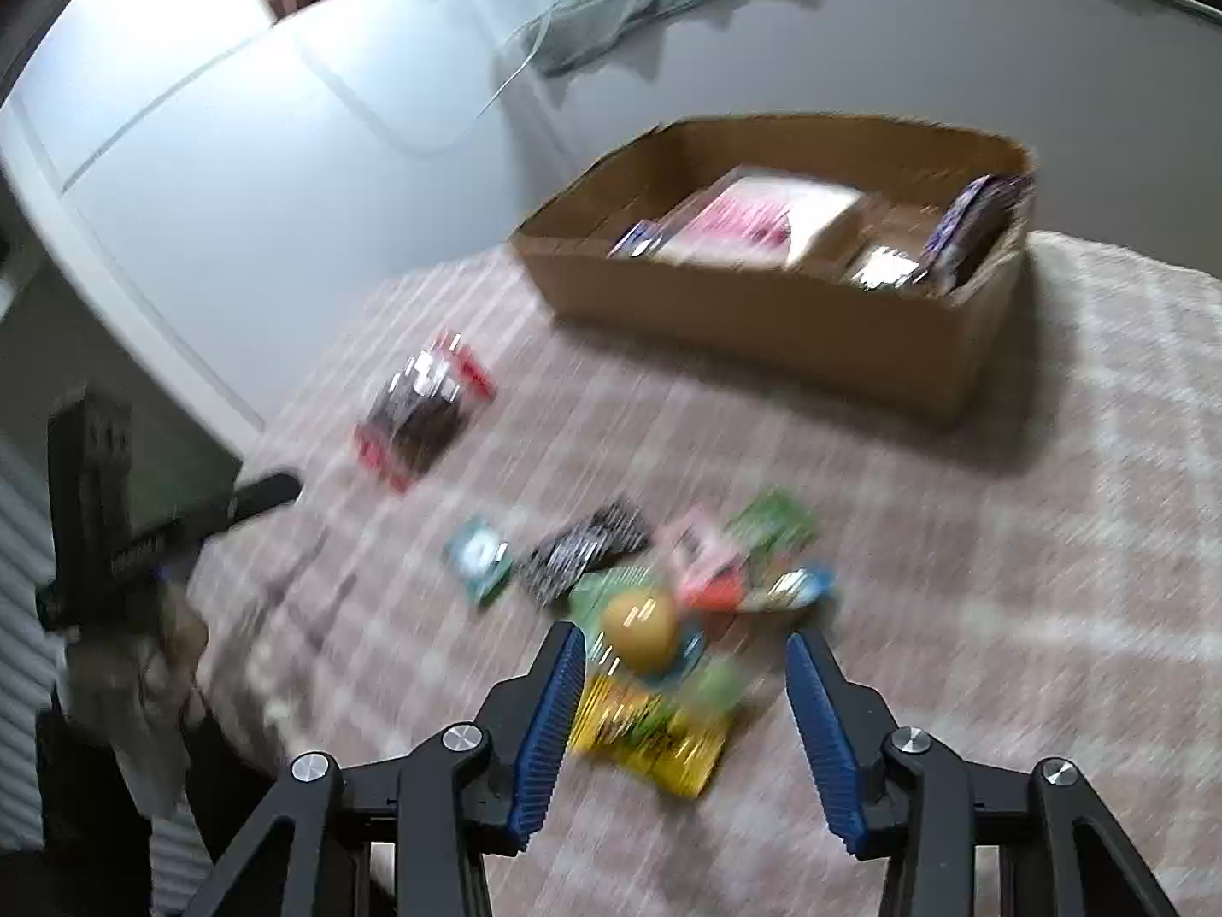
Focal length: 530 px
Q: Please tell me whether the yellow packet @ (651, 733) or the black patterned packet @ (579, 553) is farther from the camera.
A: The black patterned packet
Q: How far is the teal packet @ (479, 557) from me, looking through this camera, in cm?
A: About 21.8 cm
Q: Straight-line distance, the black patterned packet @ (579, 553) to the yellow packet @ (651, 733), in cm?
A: About 7.4 cm
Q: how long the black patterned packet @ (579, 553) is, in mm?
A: About 54 mm
